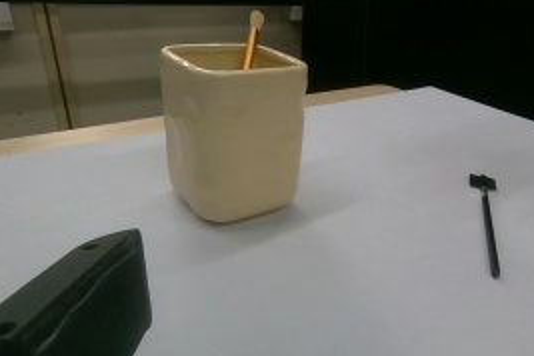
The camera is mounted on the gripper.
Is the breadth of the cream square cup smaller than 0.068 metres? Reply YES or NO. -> NO
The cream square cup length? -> 0.137 metres
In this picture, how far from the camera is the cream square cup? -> 0.265 metres
